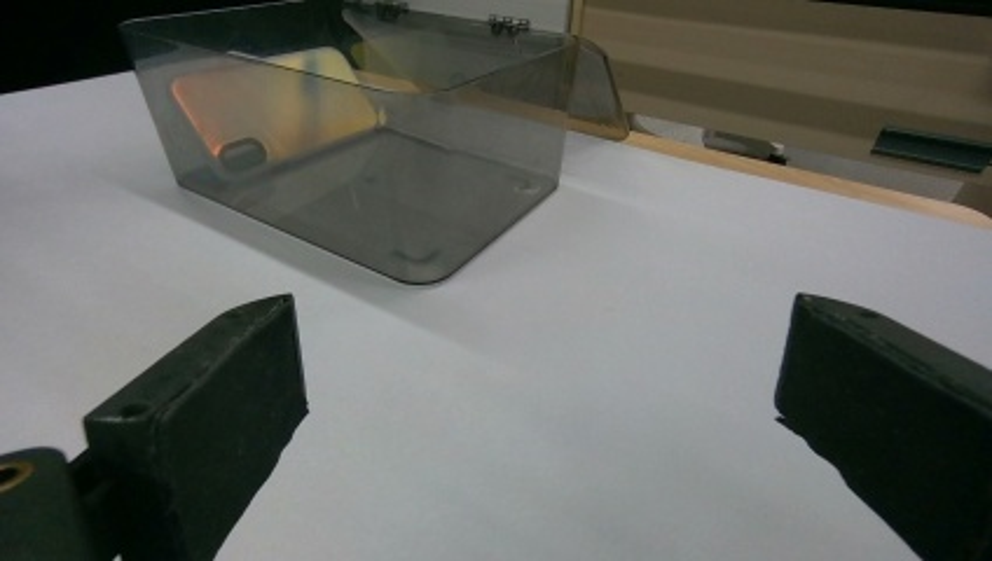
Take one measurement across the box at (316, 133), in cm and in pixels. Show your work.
Actual size ~ 25.4 cm
Edge pixels: (152, 112), (560, 165)
Size in the image = sqrt((560 - 152)**2 + (165 - 112)**2) = 411 px
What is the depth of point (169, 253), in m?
0.274
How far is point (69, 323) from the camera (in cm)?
22.7
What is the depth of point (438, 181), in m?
0.230
